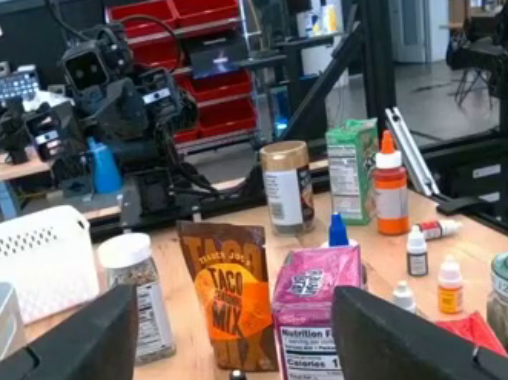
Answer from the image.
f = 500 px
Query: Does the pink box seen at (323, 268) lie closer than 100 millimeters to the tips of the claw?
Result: No
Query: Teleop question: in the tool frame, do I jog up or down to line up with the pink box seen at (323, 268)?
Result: Down
